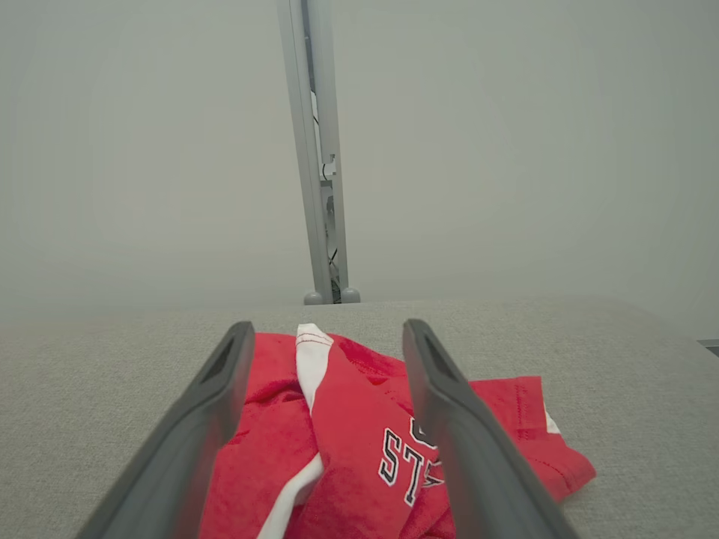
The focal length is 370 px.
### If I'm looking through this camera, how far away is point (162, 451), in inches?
2.4 in.

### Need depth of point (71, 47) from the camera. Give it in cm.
56.4 cm.

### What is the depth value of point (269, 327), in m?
0.402 m.

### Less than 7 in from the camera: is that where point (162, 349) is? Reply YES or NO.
NO.

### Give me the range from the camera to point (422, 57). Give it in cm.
60.8 cm.

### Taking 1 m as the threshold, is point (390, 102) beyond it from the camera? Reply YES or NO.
NO.

